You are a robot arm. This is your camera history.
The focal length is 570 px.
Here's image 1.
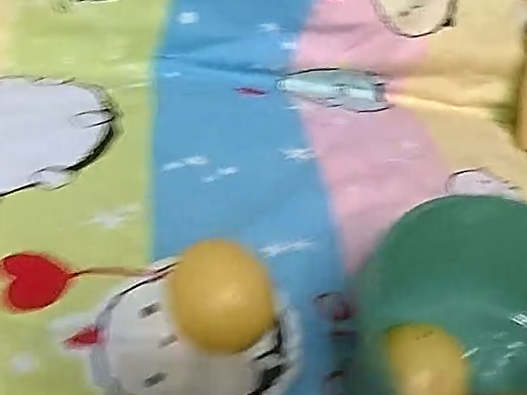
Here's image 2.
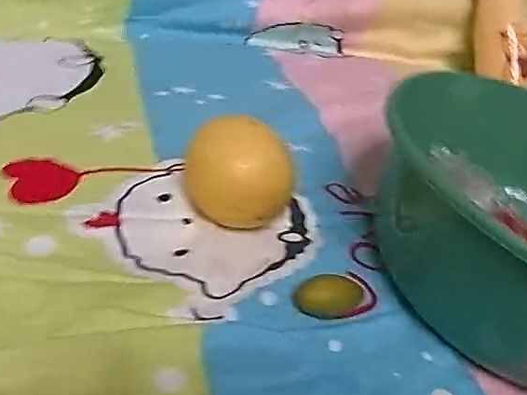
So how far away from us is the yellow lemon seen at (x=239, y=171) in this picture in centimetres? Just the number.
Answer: 25.9
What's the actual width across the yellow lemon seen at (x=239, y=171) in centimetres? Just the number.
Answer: 5.3
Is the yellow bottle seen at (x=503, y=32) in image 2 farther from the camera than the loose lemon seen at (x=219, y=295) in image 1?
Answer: yes
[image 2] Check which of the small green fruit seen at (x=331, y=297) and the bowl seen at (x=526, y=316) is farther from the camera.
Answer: small green fruit
